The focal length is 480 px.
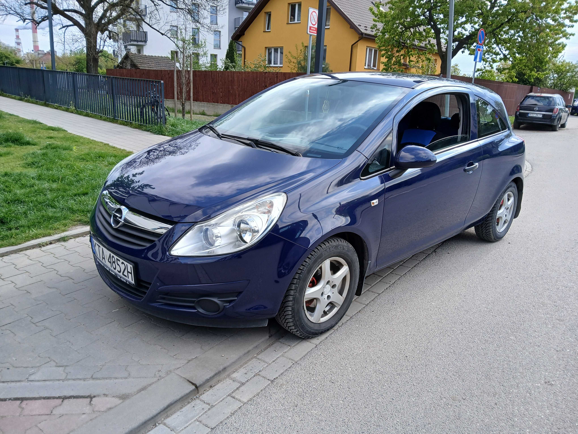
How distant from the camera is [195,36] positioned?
17297 mm

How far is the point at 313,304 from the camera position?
3.21 metres

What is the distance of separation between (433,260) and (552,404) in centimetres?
222

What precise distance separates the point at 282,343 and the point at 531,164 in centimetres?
1064

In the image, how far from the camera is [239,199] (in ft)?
9.39

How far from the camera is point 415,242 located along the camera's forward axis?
13.0ft

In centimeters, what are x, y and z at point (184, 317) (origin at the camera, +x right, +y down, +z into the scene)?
(-63, 61, 289)

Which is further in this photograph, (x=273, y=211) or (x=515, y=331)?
(x=515, y=331)

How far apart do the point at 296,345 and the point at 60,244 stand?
8.86 ft

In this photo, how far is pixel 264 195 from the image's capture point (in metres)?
2.89

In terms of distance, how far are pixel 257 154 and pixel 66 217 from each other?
281 centimetres

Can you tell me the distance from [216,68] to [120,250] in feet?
79.8

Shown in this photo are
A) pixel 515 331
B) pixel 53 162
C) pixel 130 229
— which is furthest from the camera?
pixel 53 162

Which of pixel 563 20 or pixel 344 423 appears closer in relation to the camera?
pixel 344 423

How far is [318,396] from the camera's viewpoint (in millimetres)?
2703

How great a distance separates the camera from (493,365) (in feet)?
10.1

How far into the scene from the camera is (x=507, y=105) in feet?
91.1

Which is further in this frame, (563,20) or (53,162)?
(563,20)

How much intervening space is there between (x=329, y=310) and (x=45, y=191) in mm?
4111

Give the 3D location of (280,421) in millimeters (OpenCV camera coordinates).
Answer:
(-45, 1070, 2500)

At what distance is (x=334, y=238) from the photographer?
10.3ft

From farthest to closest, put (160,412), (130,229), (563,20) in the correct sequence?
(563,20)
(130,229)
(160,412)

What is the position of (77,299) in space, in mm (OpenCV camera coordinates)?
(-1579, 612, 3559)
